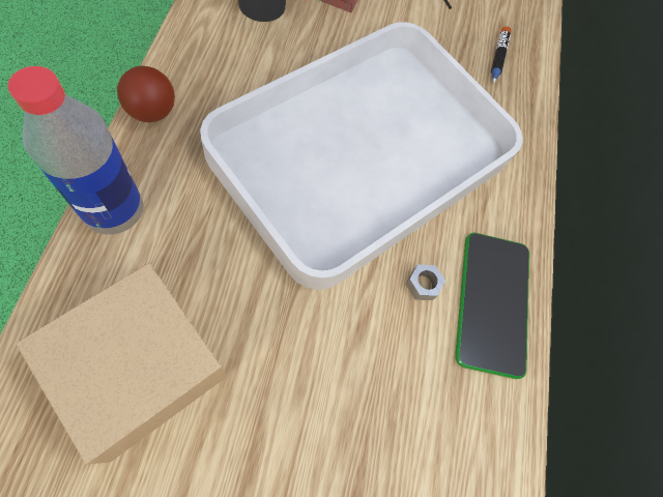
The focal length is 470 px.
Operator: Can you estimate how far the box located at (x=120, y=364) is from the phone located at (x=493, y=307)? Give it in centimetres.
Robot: The distance is about 34.8 cm.
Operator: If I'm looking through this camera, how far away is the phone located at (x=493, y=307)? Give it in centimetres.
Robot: 47.9 cm or so.
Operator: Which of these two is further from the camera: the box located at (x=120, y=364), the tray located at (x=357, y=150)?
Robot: The tray, I'd say.
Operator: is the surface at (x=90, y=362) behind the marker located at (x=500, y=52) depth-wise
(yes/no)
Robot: no
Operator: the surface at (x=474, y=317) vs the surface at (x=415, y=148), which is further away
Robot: I think the surface at (x=415, y=148).
